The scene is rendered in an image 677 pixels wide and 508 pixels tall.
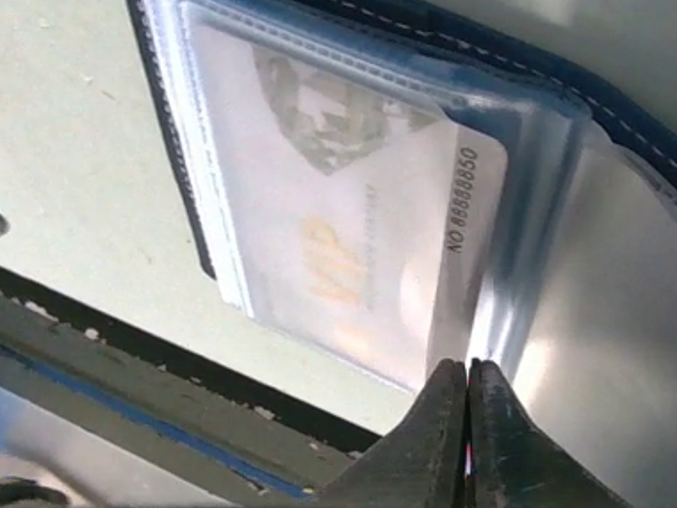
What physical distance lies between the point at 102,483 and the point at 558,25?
484 mm

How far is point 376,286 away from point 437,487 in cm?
7.5

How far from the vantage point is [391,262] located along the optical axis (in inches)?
5.82

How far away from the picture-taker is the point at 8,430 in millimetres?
539

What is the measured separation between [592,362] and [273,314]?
82 millimetres

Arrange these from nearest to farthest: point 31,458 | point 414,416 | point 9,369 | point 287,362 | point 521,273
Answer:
point 414,416 < point 521,273 < point 287,362 < point 9,369 < point 31,458

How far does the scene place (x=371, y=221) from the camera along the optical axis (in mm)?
142

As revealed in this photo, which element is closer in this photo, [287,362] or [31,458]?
[287,362]

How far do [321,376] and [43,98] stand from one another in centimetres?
10.2

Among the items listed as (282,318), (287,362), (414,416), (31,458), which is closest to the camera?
(414,416)

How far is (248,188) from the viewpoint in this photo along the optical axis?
15.5cm

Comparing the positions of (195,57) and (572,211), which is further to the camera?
(195,57)

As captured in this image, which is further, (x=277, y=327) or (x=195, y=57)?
(x=277, y=327)

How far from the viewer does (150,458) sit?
0.39m

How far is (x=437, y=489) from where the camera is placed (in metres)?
0.08

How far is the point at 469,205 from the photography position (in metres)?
0.12

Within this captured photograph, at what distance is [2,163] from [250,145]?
11.7cm

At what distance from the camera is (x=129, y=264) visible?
0.24 meters

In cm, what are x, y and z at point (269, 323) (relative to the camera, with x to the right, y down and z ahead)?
(-1.6, 1.7, 19.4)

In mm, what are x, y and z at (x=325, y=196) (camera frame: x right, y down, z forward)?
(-2, -10, 144)

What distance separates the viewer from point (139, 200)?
0.21m

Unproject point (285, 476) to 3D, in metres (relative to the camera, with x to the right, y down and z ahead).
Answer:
(-0.020, 0.089, 0.311)

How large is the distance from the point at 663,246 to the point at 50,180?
0.565ft
